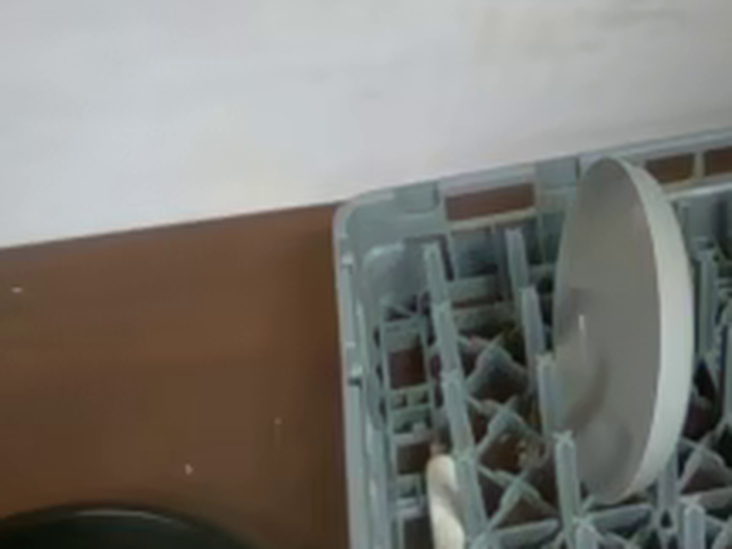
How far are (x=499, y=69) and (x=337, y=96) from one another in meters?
0.124

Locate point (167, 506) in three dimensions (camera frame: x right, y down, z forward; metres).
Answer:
(-0.121, 0.143, 0.716)

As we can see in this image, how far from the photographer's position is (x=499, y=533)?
630mm

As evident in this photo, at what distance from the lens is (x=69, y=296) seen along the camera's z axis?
34.47 inches

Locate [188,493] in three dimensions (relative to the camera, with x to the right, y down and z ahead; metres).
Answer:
(-0.109, 0.135, 0.719)

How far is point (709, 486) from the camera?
0.627 metres

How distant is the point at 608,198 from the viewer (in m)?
0.585

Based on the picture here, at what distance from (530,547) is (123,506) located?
0.251 metres

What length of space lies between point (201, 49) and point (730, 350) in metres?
0.425

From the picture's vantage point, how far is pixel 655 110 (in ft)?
2.728

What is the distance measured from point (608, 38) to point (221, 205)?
33.5 centimetres

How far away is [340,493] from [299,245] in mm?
235

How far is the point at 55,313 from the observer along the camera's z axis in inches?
34.09

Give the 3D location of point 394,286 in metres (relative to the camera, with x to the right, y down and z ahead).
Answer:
(0.022, 0.007, 0.769)

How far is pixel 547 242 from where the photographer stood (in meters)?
0.751

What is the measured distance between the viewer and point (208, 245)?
2.915 ft

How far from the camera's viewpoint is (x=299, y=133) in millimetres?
852

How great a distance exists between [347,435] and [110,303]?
333mm
